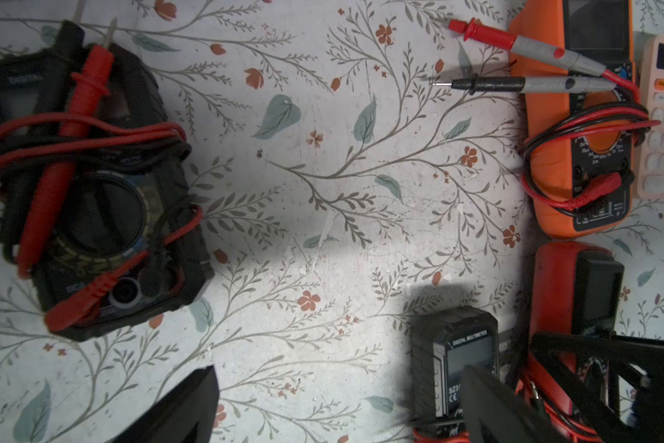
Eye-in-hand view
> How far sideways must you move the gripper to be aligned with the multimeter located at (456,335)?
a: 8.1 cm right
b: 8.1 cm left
a
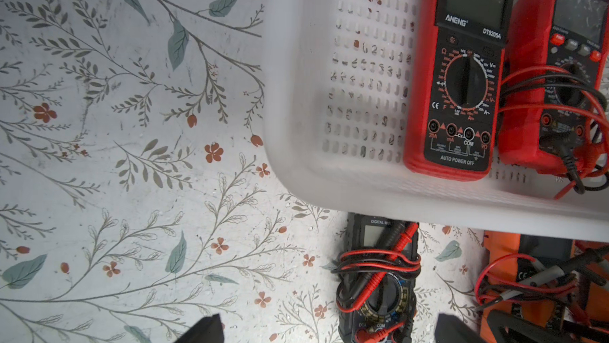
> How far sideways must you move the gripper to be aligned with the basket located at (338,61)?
1.3 cm right
